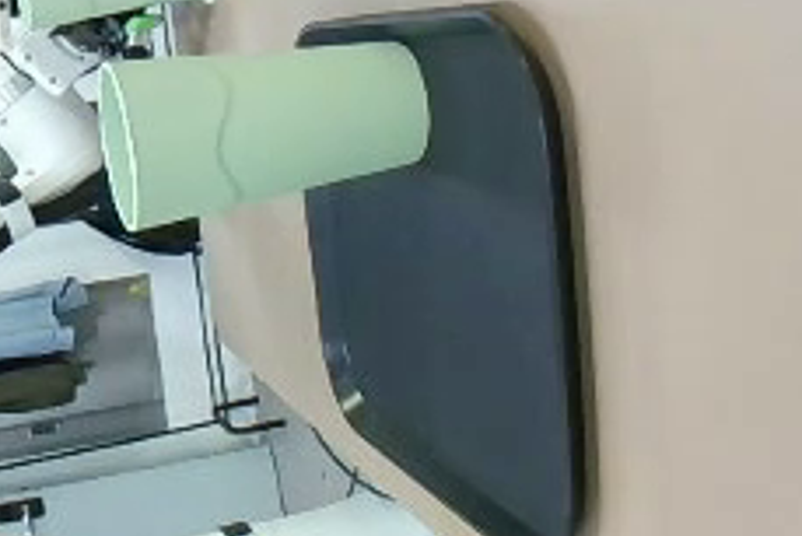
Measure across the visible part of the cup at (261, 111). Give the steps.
Actual size ≈ 7.0 cm
Edges: (249, 56), (280, 192)
Size in pixels = √((280 - 249)² + (192 - 56)²) = 139 px
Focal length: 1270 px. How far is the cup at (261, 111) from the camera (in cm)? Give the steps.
Distance = focal length × actual size / size in pixels = 1270 × 7.0 / 139 = 64.0 cm
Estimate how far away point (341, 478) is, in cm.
386.3
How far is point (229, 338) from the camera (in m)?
1.206
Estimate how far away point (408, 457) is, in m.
0.741
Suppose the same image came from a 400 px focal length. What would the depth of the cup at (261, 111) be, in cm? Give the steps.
Distance = focal length × actual size / size in pixels = 400 × 7.0 / 139 = 20.1 cm
